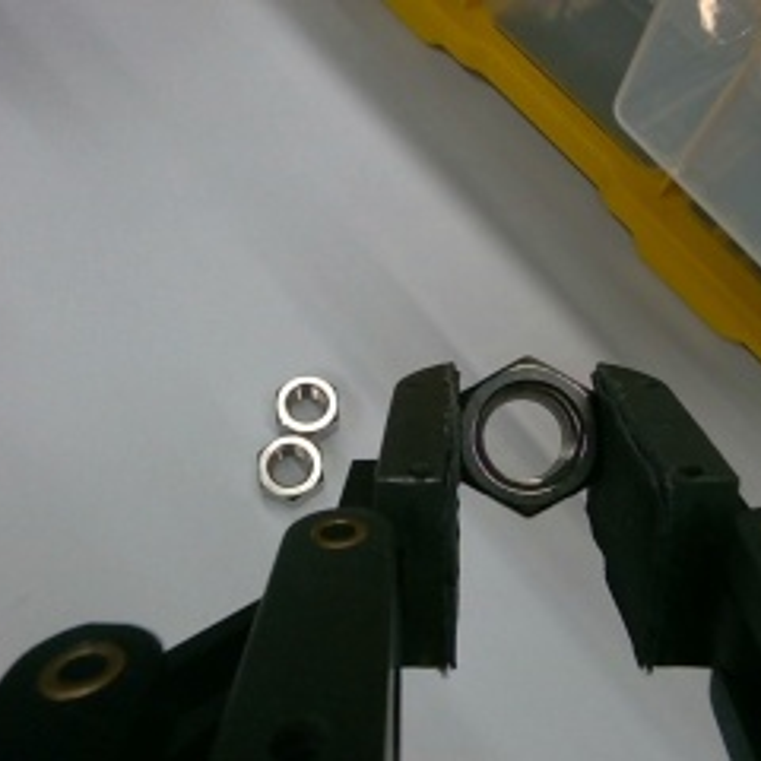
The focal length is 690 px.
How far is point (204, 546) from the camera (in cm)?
22.0
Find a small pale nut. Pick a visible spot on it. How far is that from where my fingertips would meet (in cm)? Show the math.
Where the fingertips would meet: pixel (522, 420), depth ≈ 11.2 cm
Small pale nut: pixel (290, 448), depth ≈ 23.3 cm
Forward = object depth − fingertip depth = 23.3 − 11.2 = 12.1 cm
Right of the fingertips ≈ -6.9 cm
Down from the fingertips ≈ 1.7 cm
Distance = √(forward² + right² + down²) = √(12.1² + (-6.9)² + 1.7²) = 14.0 cm
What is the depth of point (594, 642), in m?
0.23
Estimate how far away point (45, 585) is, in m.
0.21
